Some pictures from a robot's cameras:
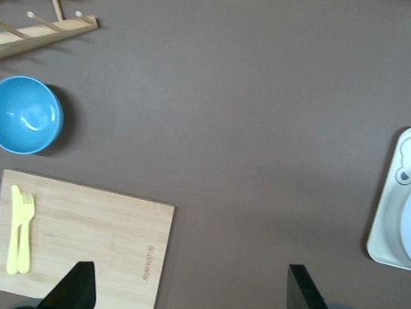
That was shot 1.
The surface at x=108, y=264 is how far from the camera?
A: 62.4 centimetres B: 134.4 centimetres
A
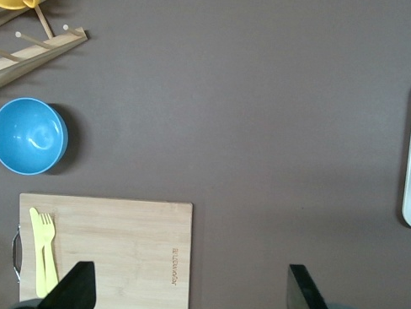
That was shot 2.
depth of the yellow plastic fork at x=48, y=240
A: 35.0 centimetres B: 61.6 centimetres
B
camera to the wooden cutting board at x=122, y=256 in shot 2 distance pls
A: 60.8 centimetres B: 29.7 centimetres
A
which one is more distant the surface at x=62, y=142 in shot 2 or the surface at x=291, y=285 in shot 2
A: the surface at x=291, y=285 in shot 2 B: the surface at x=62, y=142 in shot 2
B
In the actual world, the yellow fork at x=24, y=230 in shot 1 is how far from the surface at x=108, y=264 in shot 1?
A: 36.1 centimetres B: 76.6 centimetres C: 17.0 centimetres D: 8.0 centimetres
C
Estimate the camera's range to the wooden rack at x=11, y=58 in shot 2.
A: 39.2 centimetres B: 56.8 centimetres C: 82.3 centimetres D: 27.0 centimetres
B
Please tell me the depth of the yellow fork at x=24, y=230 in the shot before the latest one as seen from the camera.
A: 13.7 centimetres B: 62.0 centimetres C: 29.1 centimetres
B
